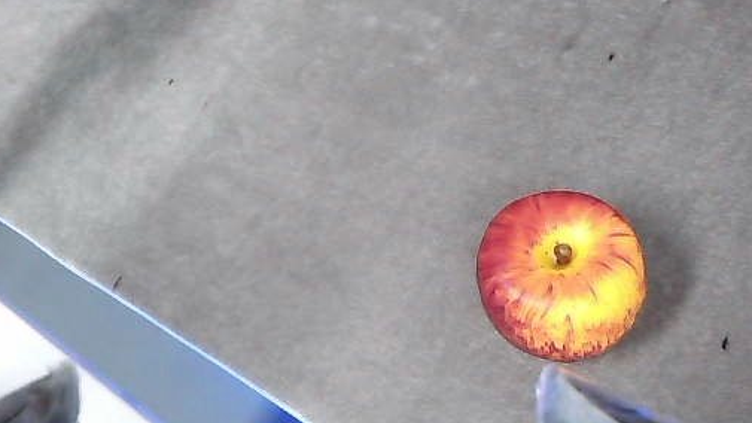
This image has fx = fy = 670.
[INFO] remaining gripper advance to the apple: 140 mm
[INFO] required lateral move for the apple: right
